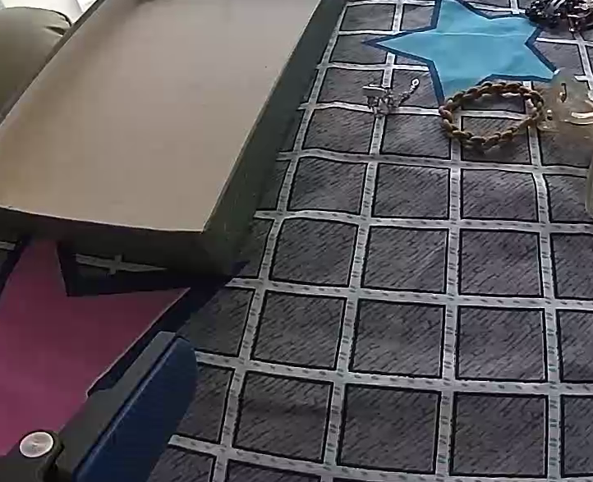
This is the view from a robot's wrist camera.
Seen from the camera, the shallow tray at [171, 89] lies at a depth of 0.328 meters.
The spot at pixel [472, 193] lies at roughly 0.237 meters from the camera.
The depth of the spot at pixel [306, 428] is 0.195 meters.
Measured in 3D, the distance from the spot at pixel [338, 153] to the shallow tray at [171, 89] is 0.136 meters.
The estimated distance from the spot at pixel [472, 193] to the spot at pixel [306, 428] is 0.136 meters.
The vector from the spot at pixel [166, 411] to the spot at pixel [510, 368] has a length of 0.144 meters.
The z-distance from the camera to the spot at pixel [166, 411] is 0.103 meters.
